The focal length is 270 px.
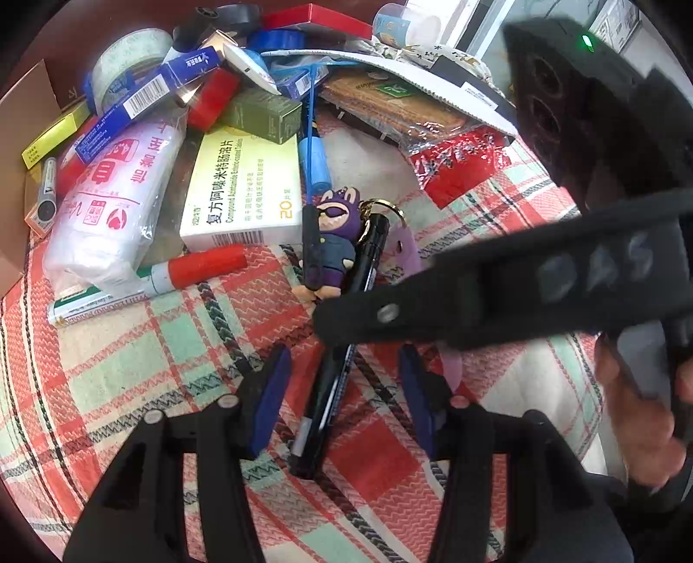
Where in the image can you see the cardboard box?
(26, 113)

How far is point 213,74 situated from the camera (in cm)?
11.1

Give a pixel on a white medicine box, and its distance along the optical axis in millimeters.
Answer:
(247, 191), 130 millimeters

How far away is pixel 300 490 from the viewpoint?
9.2 cm

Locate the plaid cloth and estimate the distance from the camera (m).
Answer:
(130, 368), 0.095 m

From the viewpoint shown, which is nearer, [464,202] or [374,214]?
[374,214]

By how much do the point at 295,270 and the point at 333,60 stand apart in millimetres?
156

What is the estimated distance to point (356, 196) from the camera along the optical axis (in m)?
0.143

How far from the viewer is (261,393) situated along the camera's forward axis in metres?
0.081

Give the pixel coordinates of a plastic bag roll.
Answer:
(117, 199)

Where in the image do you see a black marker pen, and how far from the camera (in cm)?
(334, 373), 11.1 cm

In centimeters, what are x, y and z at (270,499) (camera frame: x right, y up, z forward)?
(-3.5, -10.1, 8.7)

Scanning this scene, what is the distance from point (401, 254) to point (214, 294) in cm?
10.2

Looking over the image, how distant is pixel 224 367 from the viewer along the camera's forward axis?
0.110 meters

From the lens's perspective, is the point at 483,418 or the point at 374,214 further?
the point at 374,214

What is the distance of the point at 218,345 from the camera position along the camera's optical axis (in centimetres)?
11.3

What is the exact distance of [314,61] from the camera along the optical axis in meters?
0.142

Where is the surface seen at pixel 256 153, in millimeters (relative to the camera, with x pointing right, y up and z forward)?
(-55, 78, 142)

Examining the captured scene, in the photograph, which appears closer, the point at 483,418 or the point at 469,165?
the point at 483,418

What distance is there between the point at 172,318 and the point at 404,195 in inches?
6.40

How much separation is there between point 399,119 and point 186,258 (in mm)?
146

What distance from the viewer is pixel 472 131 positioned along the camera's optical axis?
0.151m

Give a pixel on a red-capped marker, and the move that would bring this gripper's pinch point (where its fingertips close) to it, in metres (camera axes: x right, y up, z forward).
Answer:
(173,273), offset (-0.085, 0.038, -0.020)
